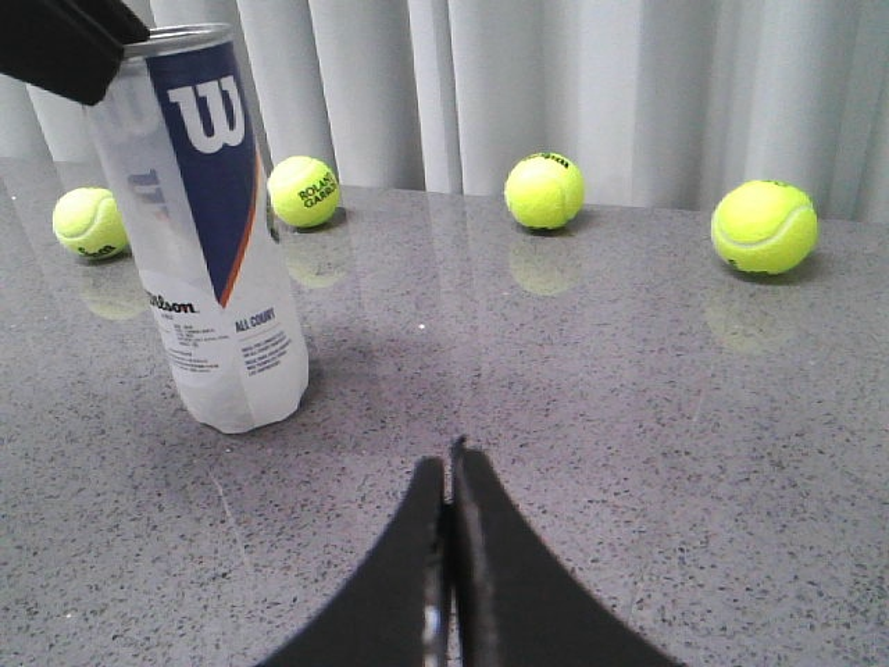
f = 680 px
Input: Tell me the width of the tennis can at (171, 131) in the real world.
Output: ~6.6 cm
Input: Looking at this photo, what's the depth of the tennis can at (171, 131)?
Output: ~28.6 cm
